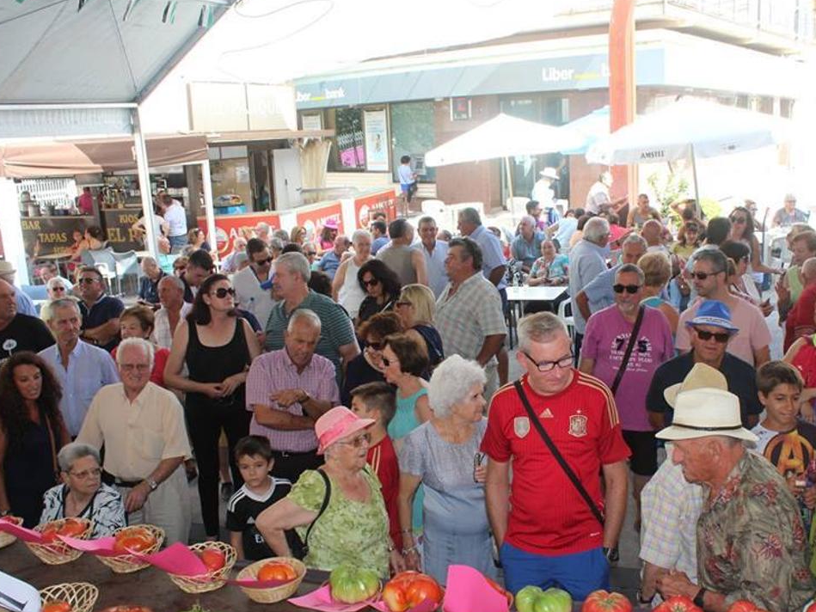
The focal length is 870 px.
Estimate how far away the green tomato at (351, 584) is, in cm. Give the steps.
Edge pixels: (329, 584), (381, 584)
True size ≈ 16.2 cm
Size in the image = 381 - 329 = 52 px
Depth = focal length × true size / size in the image = 870 × 16.2 / 52 = 271.0 cm
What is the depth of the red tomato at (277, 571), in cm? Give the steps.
Edge pixels: (256, 572), (297, 572)
True size ≈ 13.2 cm
Size in the image = 297 - 256 = 41 px
Depth = focal length × true size / size in the image = 870 × 13.2 / 41 = 280.1 cm
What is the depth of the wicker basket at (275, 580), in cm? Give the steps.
Edge pixels: (239, 588), (306, 569)
True size ≈ 22.1 cm
Size in the image = √((306 - 239)² + (588 - 569)²) = 70 px
Depth = focal length × true size / size in the image = 870 × 22.1 / 70 = 274.7 cm
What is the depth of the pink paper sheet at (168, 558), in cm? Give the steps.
Edge pixels: (135, 554), (204, 564)
True size ≈ 22.8 cm
Size in the image = √((204 - 135)² + (564 - 554)²) = 70 px
Depth = focal length × true size / size in the image = 870 × 22.8 / 70 = 283.4 cm
